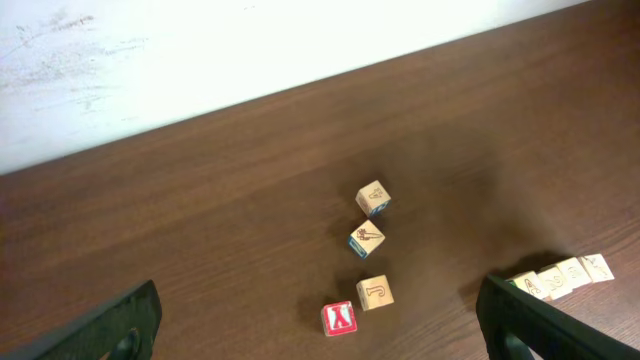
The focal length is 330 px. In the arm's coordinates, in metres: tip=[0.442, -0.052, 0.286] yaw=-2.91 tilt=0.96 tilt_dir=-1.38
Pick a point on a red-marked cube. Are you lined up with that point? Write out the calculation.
Red-marked cube: pixel (338, 318)
Going straight down, the gripper lands at: (303, 341)
Gap right in the image ≈ 0.035 m
Gap up in the image ≈ 0.022 m
Image right, in the arm's axes = (cos(yaw), sin(yaw)) = (cos(-2.91), sin(-2.91)) = (-0.973, -0.230)
Image up, in the arm's axes = (-sin(yaw), cos(yaw)) = (0.230, -0.973)
Move = gap right × image right + gap up × image up = 0.035 × (-0.973, -0.230) + 0.022 × (0.230, -0.973) = (-0.029, -0.029) m
New position = tip + move = (0.442, -0.052) + (-0.029, -0.029) = (0.413, -0.081) m
Length of the move = √((-0.029)² + (-0.029)²) = 0.041 m
Lined up (within 0.02 m)? 0.041 ≥ 0.02, so no
